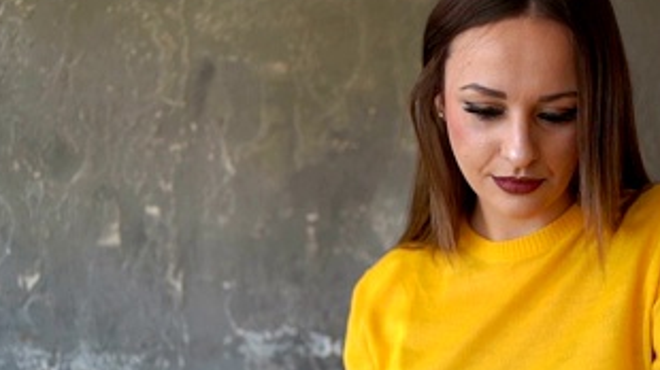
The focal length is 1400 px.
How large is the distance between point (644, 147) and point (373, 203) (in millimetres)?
592

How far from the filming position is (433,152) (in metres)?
1.92

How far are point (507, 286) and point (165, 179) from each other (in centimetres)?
111

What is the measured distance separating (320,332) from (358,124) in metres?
0.42

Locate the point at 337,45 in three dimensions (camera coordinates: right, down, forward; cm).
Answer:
(2, -28, 280)

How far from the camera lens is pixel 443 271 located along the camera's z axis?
187cm

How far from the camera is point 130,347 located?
2718mm

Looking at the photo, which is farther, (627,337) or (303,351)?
(303,351)

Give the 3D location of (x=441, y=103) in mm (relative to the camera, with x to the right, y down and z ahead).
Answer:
(151, -111, 1892)

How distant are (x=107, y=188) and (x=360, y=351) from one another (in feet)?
3.25

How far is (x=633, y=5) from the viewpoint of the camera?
292cm

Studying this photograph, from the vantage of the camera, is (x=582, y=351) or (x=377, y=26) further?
(x=377, y=26)

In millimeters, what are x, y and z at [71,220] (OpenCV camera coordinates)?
(-484, 67, 2694)

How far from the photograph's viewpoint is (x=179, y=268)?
2.74m

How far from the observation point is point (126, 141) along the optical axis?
272cm

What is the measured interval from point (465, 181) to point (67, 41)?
105 centimetres

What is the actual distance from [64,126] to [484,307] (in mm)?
1175

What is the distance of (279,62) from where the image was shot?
109 inches

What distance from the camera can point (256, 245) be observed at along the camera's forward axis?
2769 millimetres

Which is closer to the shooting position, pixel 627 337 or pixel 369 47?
pixel 627 337

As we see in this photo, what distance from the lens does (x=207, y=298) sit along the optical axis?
2748 millimetres
